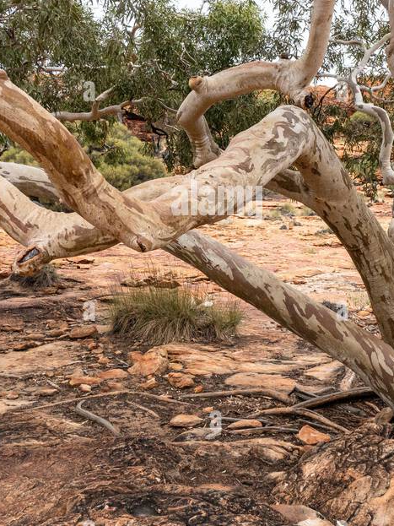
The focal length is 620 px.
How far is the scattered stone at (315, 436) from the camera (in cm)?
403.5
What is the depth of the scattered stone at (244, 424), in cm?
430.9
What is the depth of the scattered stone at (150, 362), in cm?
568.4
